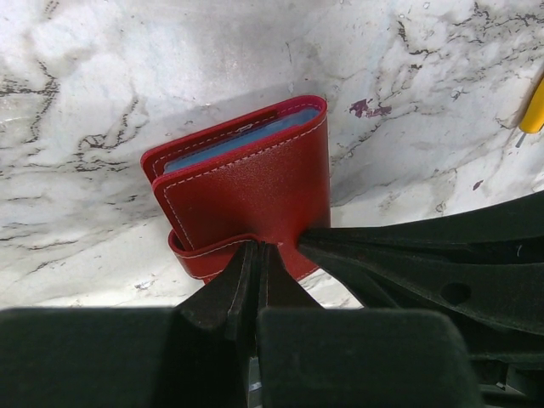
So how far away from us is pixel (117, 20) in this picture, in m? That's 0.097 m.
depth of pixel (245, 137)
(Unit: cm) Depth: 13.2 cm.
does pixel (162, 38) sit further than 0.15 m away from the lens nope
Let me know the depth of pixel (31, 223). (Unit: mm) Estimated at 128 mm.
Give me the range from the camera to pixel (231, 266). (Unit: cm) About 11.1 cm.
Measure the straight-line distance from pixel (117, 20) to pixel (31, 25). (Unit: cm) Just about 2.2 cm.
